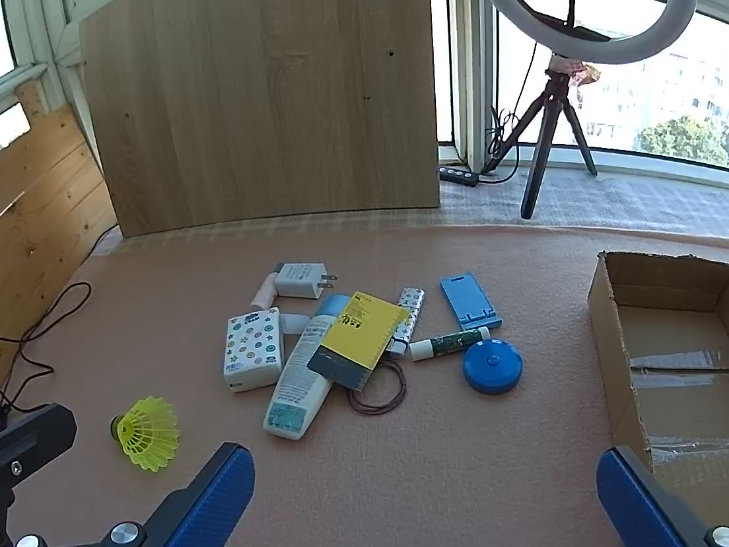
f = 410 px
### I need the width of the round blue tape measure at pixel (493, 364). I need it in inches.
~1.9 in

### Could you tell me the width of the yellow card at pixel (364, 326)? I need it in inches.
~1.9 in

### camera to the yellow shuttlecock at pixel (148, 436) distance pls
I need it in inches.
~12.0 in

